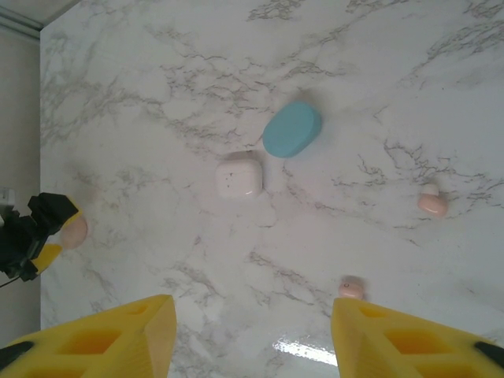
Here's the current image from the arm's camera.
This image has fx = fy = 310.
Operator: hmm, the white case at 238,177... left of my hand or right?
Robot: left
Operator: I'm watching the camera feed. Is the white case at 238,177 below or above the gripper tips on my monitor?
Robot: above
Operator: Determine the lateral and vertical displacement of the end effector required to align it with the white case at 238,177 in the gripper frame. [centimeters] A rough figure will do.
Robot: 2 cm left, 6 cm down
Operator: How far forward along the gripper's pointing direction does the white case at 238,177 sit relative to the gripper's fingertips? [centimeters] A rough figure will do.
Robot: 24 cm
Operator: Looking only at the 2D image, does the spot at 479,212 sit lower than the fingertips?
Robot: no
